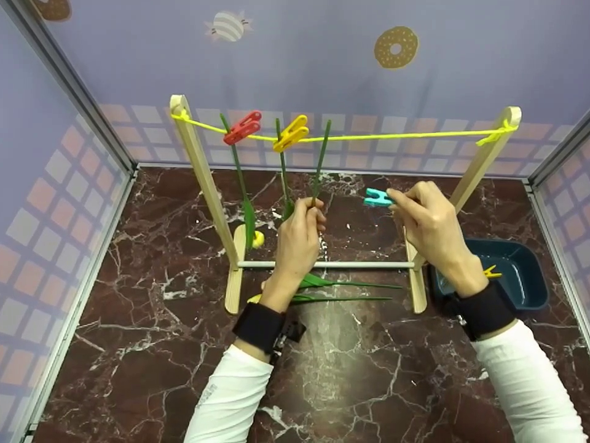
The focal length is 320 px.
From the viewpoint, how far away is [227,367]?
0.436m

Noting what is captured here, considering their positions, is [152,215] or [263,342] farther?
[152,215]

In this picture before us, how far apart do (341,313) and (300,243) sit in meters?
0.306

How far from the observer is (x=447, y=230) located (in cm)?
40.3

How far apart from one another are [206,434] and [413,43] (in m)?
0.755

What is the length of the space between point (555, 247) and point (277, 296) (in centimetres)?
83.8

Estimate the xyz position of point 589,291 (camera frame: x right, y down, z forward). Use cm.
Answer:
(72.2, 17.2, 73.1)

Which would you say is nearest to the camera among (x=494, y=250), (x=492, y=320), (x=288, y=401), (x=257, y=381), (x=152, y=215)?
(x=492, y=320)

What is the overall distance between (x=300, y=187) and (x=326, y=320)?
0.377 metres

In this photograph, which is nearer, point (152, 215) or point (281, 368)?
point (281, 368)

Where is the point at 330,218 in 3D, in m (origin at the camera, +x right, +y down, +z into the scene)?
(0.096, -0.008, 0.851)

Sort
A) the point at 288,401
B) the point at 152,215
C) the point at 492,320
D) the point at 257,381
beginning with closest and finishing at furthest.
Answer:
the point at 492,320 → the point at 257,381 → the point at 288,401 → the point at 152,215

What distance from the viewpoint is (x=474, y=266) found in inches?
16.44

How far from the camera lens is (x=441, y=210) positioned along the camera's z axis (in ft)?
1.308

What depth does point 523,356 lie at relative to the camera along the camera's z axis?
0.382 meters

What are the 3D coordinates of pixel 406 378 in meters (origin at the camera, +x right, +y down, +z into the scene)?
(0.228, 0.322, 0.639)

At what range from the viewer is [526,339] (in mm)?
389

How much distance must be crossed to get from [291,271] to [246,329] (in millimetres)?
100

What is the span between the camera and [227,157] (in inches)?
38.58

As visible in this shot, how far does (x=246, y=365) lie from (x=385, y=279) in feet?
1.407

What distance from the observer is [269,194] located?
89.9 cm

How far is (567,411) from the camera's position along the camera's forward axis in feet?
1.170
